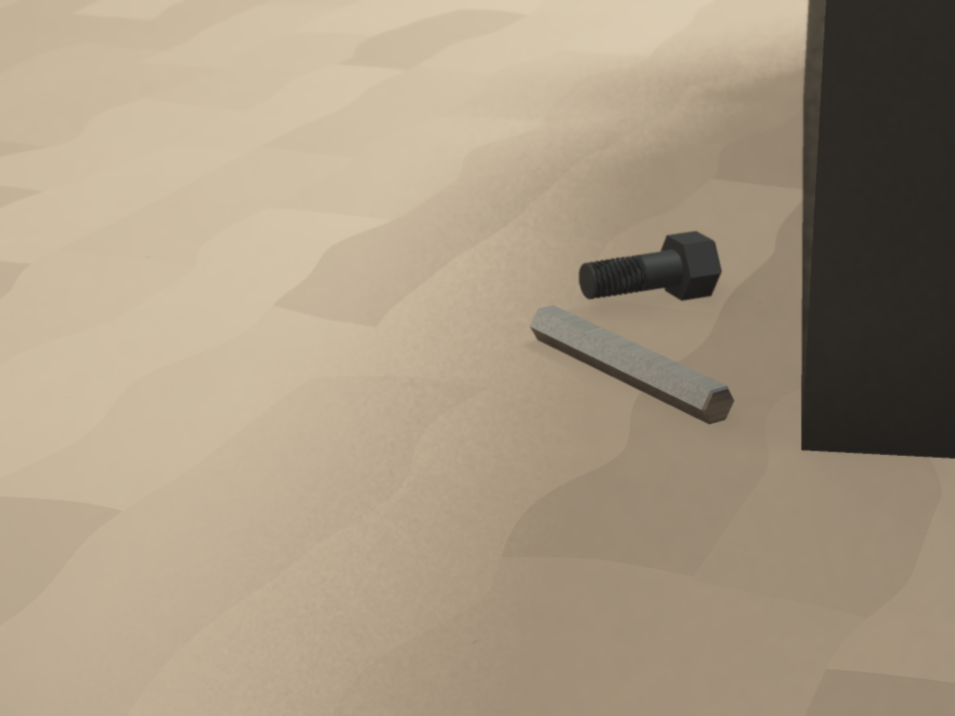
Please tell me the depth of pixel (903,404) as seen from the camera. -> 35.5 cm.
camera to the bolt near (666,269) distance pls -> 43.0 cm.
How far from the camera would you say pixel (555,582) is? -> 31.5 cm.
From where this photo was taken, how far away is pixel (383,76)? -> 62.7 cm.
How far is pixel (910,383) from where the picture was taken? -> 35.3 cm.
